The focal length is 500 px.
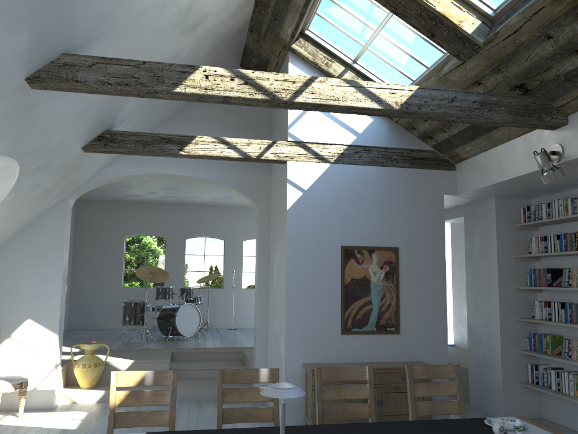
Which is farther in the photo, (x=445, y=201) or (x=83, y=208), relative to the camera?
(x=83, y=208)

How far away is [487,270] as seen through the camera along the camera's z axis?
660 cm

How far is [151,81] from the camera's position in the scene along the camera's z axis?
3.85 meters

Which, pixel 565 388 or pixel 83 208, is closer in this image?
pixel 565 388

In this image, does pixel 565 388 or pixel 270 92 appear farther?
pixel 565 388

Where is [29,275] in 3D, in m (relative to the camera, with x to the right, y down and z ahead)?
(-3.37, 0.76, 6.50)

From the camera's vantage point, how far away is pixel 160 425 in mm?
3526

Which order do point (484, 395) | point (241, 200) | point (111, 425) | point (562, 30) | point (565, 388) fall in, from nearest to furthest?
point (111, 425)
point (562, 30)
point (565, 388)
point (484, 395)
point (241, 200)

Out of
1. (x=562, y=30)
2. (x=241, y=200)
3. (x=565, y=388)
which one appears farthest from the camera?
(x=241, y=200)

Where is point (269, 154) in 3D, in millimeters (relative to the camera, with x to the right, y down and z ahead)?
(-234, -749, 6011)

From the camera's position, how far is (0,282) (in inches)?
253

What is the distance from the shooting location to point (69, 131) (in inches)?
197

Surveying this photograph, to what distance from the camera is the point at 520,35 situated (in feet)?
13.2

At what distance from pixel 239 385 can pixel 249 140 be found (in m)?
3.54

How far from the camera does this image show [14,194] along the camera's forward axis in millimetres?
5342

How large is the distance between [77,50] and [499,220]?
5.26 meters

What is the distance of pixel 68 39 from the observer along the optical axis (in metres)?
3.65

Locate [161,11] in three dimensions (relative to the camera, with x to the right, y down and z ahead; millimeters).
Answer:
(-1096, -1767, 4310)

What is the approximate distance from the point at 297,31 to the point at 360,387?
4009 millimetres

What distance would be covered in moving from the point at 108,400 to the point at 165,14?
504 cm

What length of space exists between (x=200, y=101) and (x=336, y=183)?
97.5 inches

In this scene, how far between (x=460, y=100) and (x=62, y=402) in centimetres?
611

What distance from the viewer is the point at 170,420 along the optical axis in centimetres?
352
